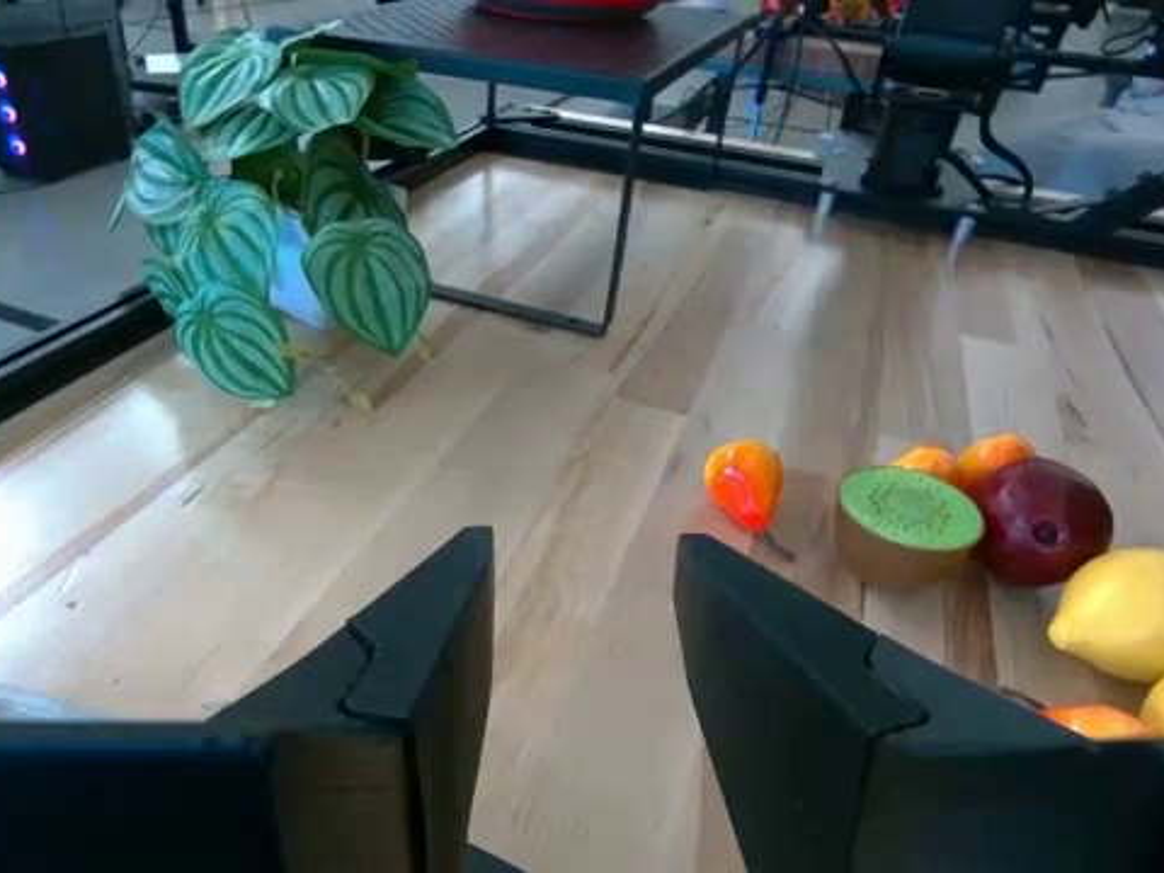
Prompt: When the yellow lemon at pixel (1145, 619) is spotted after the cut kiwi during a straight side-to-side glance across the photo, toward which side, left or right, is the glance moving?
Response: right

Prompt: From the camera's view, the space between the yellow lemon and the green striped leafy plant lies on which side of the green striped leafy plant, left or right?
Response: right

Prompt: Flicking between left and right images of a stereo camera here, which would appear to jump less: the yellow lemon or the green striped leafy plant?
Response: the green striped leafy plant

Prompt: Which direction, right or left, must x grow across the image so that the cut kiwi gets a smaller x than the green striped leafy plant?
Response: left

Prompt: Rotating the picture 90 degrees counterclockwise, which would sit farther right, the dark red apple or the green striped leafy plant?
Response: the dark red apple

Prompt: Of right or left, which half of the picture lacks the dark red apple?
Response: left

